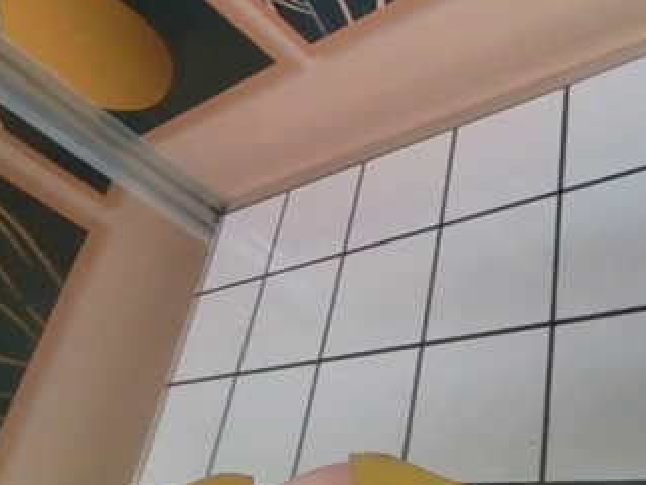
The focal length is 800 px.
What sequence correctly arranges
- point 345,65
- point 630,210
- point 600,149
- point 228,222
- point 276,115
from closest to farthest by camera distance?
point 630,210 < point 600,149 < point 345,65 < point 276,115 < point 228,222

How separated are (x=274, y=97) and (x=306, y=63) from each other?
2.43 inches

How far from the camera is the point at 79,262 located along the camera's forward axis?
0.800m

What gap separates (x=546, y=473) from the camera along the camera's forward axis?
17.67 inches

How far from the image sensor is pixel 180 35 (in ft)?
2.287

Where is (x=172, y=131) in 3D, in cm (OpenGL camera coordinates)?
(-15.8, 11.6, -82.1)

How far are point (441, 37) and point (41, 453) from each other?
1.677ft

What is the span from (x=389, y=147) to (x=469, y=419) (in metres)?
0.293

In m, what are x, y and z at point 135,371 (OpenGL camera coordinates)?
(-0.193, -0.132, -0.812)

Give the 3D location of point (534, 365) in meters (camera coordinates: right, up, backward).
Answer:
(0.127, -0.074, -0.491)

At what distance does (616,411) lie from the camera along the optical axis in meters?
0.439

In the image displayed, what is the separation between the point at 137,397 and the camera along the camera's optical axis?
2.639ft

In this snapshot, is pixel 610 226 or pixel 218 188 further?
pixel 218 188

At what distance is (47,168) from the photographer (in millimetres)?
797

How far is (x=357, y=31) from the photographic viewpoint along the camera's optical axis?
0.647m

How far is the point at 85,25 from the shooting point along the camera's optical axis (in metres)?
0.711

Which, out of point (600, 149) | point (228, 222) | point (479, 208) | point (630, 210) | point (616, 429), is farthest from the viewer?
point (228, 222)

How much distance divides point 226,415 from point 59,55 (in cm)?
38.0

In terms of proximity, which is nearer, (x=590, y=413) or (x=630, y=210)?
(x=590, y=413)

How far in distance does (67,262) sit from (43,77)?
0.188 meters

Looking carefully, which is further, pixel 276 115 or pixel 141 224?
pixel 141 224

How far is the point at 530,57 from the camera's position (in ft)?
2.056

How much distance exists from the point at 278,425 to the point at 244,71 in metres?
0.316
